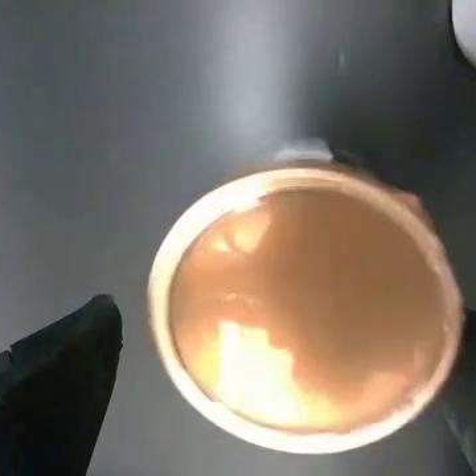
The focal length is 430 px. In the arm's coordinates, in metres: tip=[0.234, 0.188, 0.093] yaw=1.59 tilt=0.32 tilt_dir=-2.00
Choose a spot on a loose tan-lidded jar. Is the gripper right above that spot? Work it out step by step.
Loose tan-lidded jar: at (304, 302)
Spot straight below the gripper: (267, 316)
Offset right in the image: about 0.012 m
Offset up in the image: about 0.014 m
Image right, in the arm's axes = (cos(yaw), sin(yaw)) = (cos(1.59), sin(1.59)) = (-0.019, 1.000)
Image up, in the arm's axes = (-sin(yaw), cos(yaw)) = (-1.000, -0.019)
Move = offset right * image right + offset up * image up = 0.012 * (-0.019, 1.000) + 0.014 * (-1.000, -0.019) = (-0.014, 0.012) m
Goal = tip + move = (0.234, 0.188) + (-0.014, 0.012) = (0.220, 0.200) m
Length of the move = sqrt((-0.014)^2 + 0.012^2) = 0.018 m
Lined up (within 0.02 m)? 0.018 < 0.02, so yes
